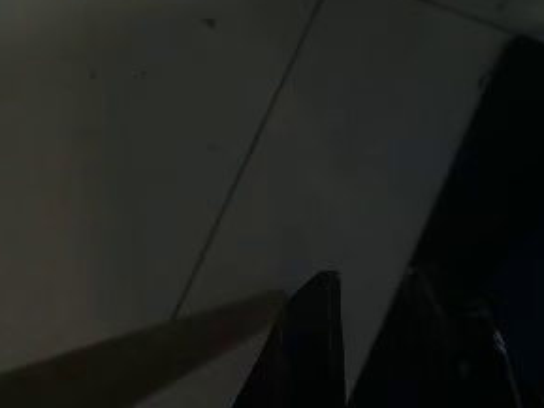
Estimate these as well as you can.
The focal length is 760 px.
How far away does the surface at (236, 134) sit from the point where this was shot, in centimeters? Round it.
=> 83 centimeters
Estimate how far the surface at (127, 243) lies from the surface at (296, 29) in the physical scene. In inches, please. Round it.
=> 12 inches
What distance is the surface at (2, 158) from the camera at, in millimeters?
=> 876 millimeters
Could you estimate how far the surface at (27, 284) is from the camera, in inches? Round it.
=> 33 inches
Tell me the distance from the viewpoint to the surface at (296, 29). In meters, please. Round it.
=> 0.83 meters
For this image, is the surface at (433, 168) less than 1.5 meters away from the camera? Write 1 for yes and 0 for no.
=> 1
